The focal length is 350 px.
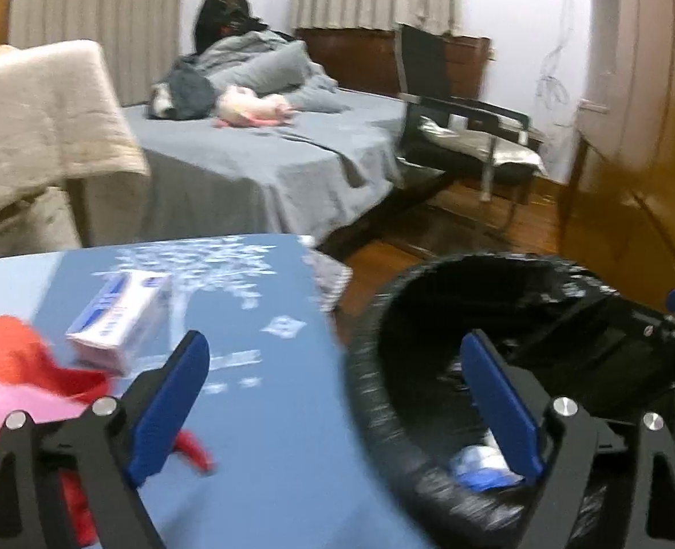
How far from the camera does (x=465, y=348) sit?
11.4 cm

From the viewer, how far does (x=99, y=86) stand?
468 mm

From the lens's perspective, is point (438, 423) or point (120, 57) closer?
point (438, 423)

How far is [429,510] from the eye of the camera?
163mm

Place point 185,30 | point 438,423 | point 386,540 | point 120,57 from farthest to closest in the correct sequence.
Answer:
point 185,30, point 120,57, point 438,423, point 386,540

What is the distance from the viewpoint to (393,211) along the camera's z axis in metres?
1.566

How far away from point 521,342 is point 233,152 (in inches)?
32.82

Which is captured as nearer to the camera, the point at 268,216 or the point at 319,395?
the point at 319,395

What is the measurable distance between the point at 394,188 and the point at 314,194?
54.7cm

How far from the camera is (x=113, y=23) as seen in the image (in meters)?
1.663

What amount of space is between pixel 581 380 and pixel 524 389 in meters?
0.353

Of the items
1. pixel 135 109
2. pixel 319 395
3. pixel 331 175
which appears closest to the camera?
pixel 319 395

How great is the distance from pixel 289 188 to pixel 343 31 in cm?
236.8

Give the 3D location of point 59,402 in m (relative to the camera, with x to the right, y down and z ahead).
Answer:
(-0.143, 0.070, 0.131)

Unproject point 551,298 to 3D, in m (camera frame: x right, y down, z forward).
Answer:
(0.251, 0.033, 0.359)

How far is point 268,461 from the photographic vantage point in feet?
0.658

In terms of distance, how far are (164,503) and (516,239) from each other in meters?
1.831

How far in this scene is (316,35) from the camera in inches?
101.51

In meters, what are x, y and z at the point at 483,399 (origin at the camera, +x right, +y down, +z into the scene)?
(0.044, 0.039, 0.097)

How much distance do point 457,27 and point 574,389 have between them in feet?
8.482

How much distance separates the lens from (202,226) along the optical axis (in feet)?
3.222

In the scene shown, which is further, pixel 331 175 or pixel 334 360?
pixel 331 175

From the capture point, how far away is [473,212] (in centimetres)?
185.7
